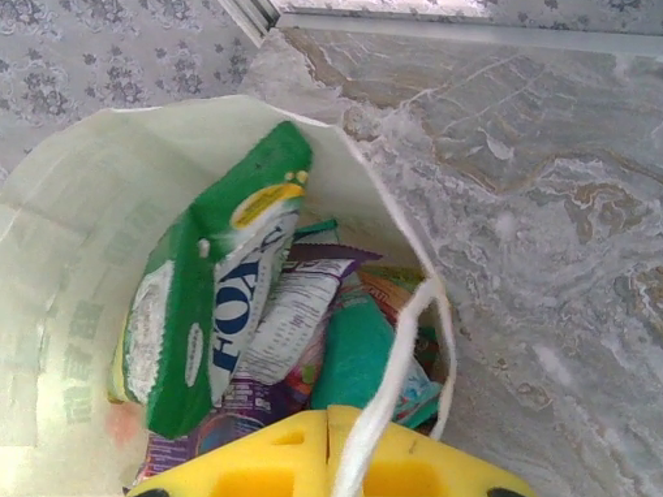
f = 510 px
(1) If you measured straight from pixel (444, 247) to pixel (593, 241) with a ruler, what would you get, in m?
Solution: Estimated: 0.108 m.
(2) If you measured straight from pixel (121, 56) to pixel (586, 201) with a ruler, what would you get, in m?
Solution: Estimated: 0.488 m.
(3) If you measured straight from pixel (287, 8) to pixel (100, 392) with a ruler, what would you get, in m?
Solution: Estimated: 0.528 m.
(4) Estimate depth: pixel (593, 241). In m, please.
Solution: Maybe 0.367 m.
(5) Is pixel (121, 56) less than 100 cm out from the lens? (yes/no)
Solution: Yes.
